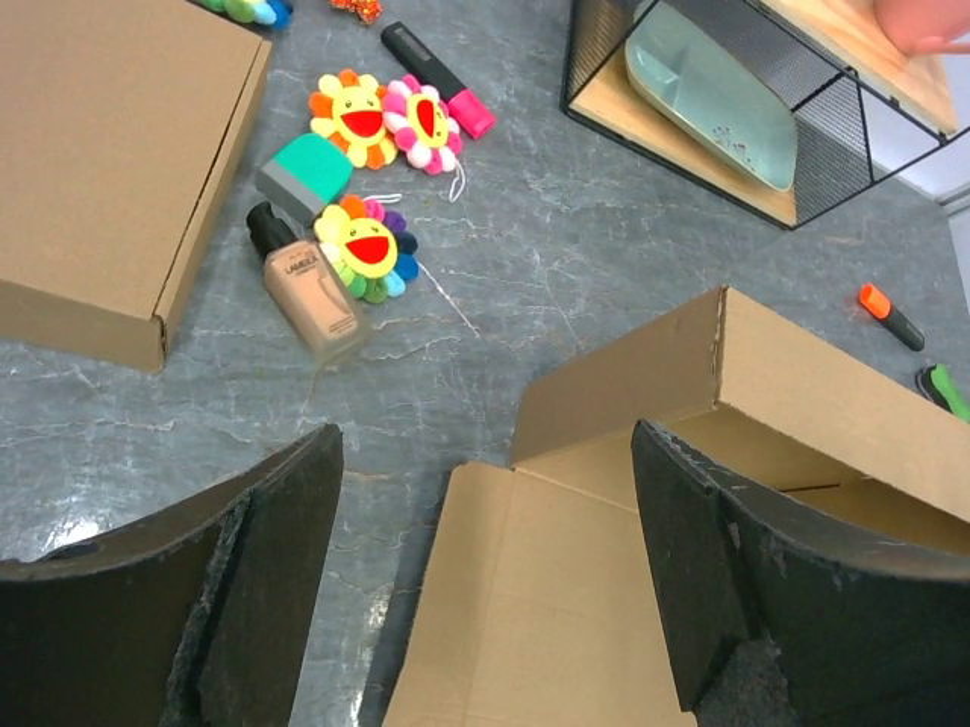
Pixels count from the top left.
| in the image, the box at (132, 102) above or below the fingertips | Above. |
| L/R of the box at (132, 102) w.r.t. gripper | Left. |
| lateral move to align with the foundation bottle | 4.1 in left. |
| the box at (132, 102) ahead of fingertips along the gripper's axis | 8.0 in. |
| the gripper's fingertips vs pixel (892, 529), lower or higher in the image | Higher. |
